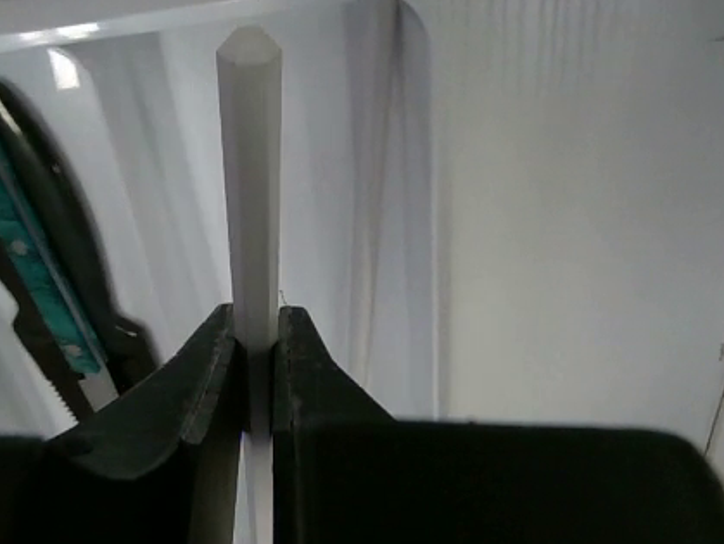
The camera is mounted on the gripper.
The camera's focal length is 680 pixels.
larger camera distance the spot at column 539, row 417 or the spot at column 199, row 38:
The spot at column 539, row 417.
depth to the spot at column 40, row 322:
23 cm.
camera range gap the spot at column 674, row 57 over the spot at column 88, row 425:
14 cm.
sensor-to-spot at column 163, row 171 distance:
22 cm.
